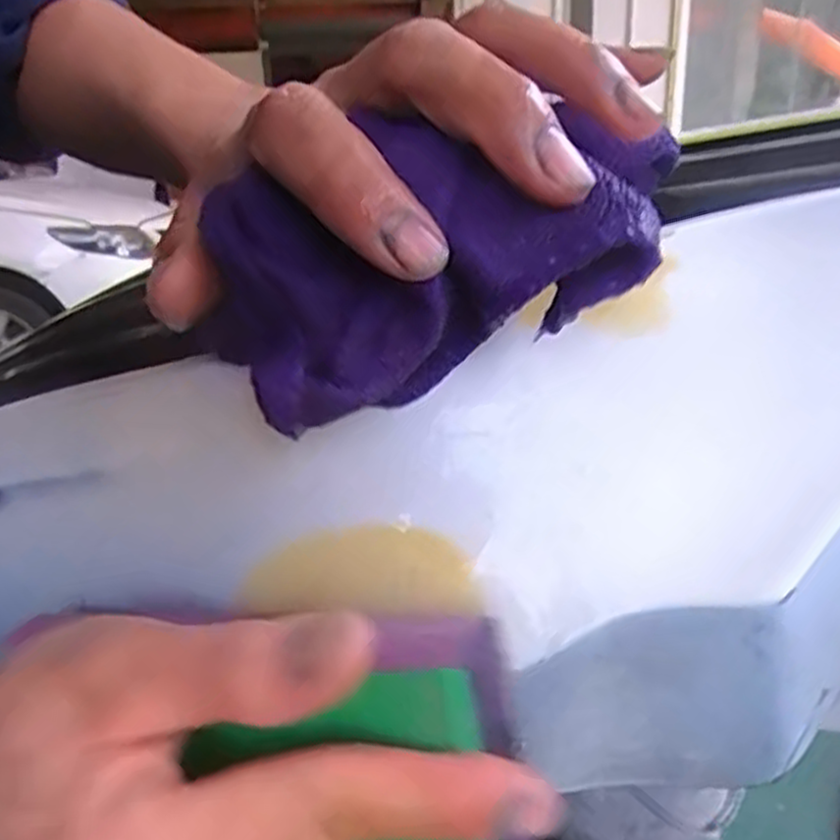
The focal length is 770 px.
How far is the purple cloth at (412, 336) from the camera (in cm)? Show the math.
Edge pixels: (200, 346), (665, 128)
Actual size ≈ 11.8 cm
Apparent size = √((665 − 200)² + (346 − 128)²) = 514 px
Distance from the camera = focal length × actual size ÷ apparent size = 770 × 11.8 ÷ 514 = 17.7 cm
